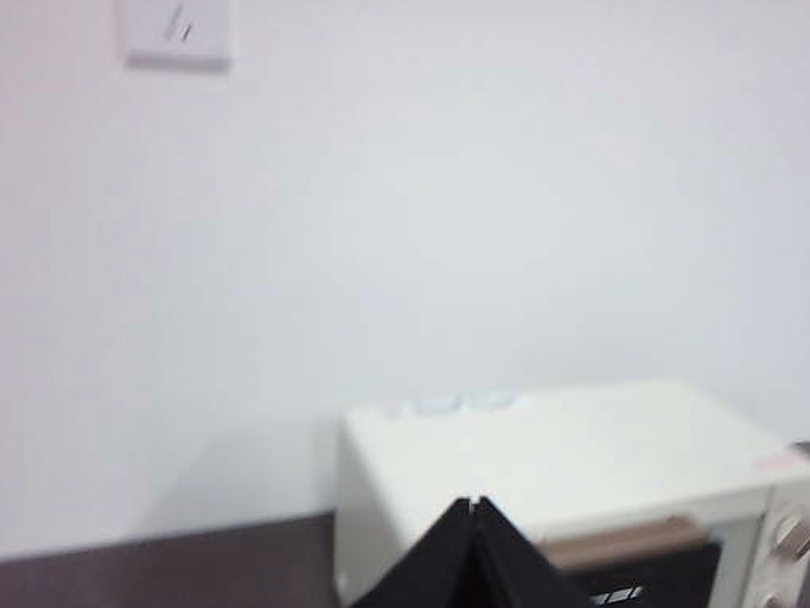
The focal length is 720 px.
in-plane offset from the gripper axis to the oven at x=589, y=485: 3in to the right / 8in down
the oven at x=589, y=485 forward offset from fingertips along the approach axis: 15in
